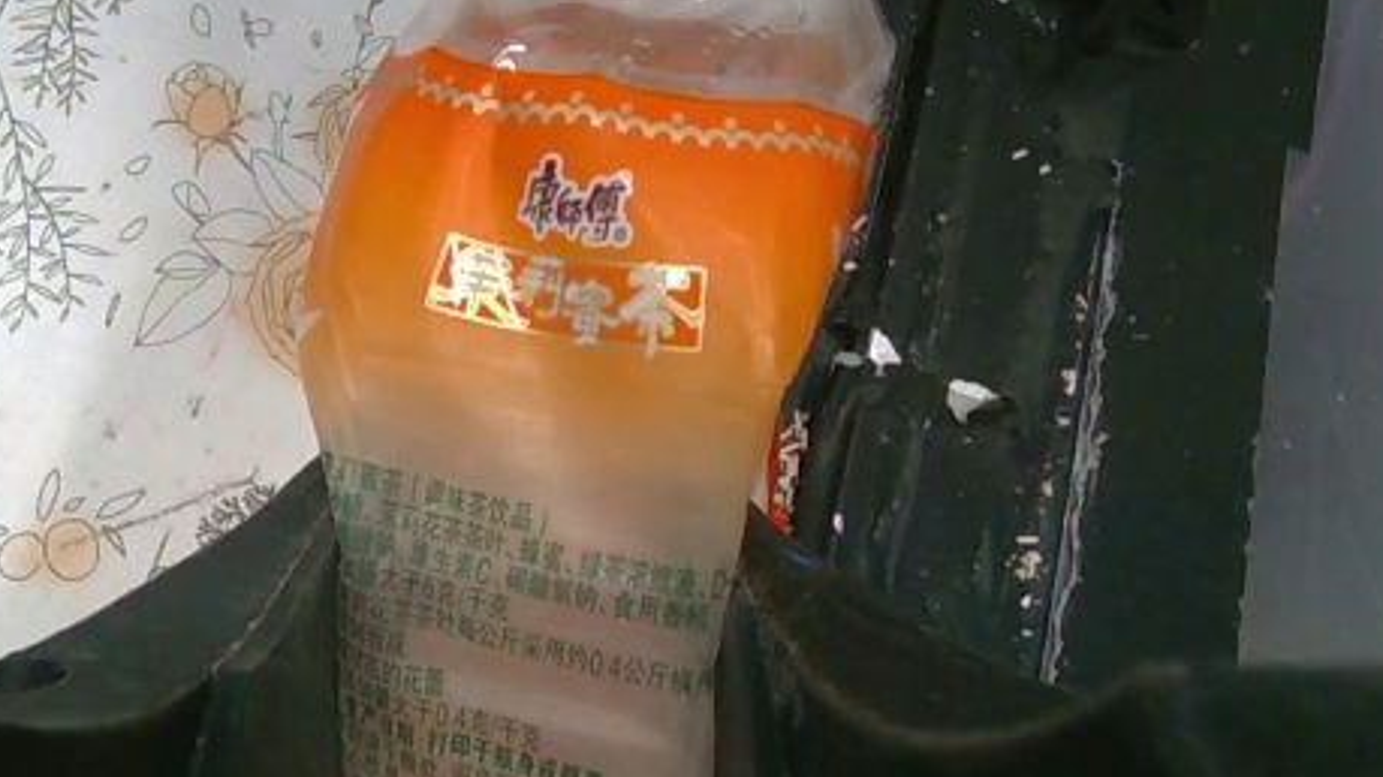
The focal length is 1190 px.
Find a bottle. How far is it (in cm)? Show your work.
Location: (607, 155)
Endpoints: (315, 246), (806, 343)
Span in pixels = √((806 - 315)² + (343 - 246)²) = 500 px
Real span ≈ 4.4 cm
Distance from the camera = focal length · real span / span in pixels = 1190 · 4.4 / 500 = 10.5 cm
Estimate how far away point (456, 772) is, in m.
0.10
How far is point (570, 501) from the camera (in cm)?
9.5
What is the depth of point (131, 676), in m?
0.07
